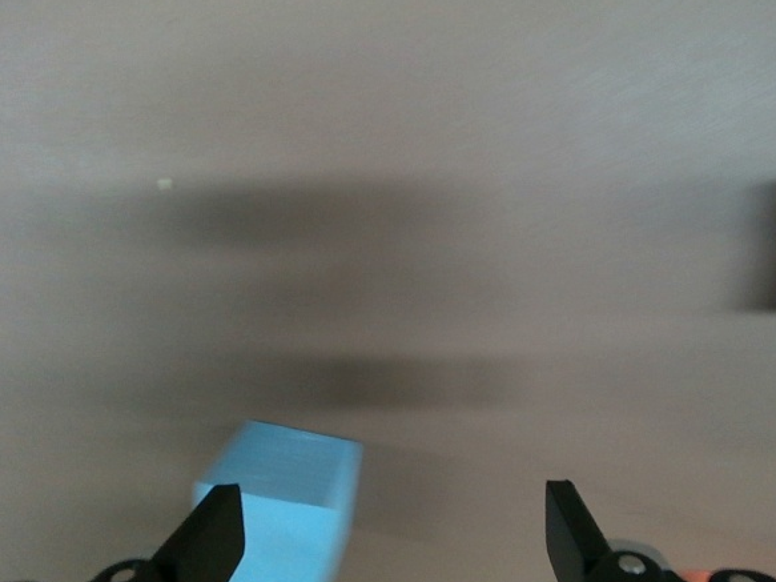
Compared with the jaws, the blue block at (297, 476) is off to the left.
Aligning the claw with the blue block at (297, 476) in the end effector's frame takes 5.1 cm to the left and 3.0 cm down.
